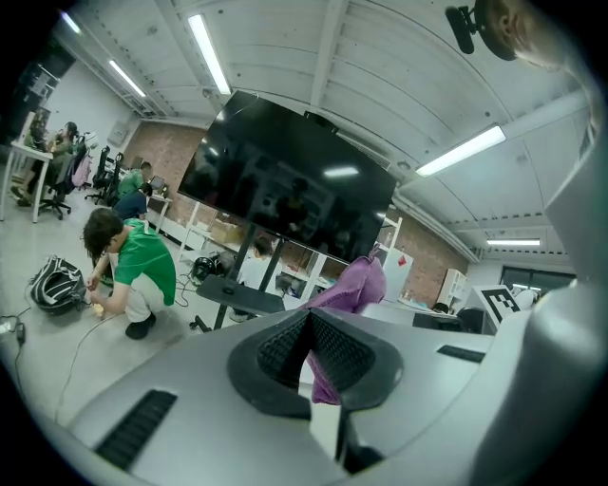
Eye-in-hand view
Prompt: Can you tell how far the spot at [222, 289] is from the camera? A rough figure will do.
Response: 64 cm

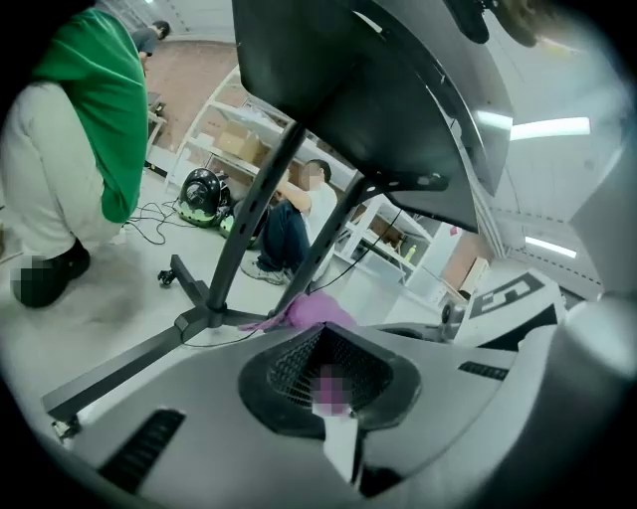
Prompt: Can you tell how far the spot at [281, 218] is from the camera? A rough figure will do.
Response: 71 cm

